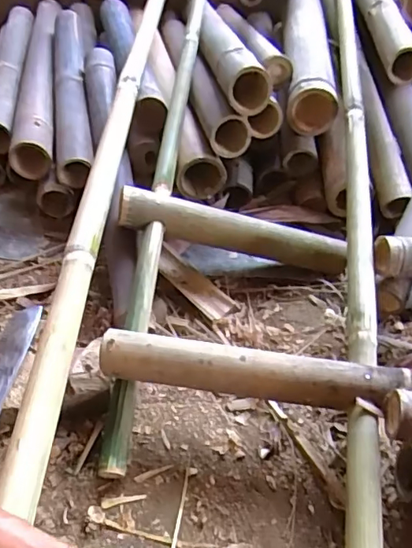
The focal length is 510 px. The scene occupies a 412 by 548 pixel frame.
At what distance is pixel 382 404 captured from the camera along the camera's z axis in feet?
1.75

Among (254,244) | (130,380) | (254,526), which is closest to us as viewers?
(254,526)

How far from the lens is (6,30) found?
1193 millimetres

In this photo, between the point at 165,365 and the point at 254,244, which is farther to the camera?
the point at 254,244

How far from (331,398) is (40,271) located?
49.2cm

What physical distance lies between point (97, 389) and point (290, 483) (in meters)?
0.25

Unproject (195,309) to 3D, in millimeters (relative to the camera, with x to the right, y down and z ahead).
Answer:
(-15, 54, 753)

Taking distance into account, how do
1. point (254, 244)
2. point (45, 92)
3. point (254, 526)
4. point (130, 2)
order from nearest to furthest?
point (254, 526) < point (254, 244) < point (45, 92) < point (130, 2)

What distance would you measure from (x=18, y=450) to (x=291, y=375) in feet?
0.93

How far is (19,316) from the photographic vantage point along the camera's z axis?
67.5 cm

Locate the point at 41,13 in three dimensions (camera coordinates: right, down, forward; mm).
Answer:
(-353, -550, 1175)

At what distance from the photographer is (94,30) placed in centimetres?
119.2

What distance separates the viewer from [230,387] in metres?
0.56

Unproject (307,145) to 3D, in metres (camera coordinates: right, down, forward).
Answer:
(0.171, -0.213, 0.907)

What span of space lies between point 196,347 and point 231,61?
43.6cm

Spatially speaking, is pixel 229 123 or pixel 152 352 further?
pixel 229 123

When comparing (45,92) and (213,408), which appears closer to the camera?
(213,408)

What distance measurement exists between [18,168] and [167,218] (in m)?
0.29

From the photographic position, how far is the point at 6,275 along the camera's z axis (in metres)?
0.79

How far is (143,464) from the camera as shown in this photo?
57.8 cm

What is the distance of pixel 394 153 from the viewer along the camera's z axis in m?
0.83

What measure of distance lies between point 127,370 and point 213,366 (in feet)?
0.32

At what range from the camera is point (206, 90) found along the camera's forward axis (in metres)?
0.87
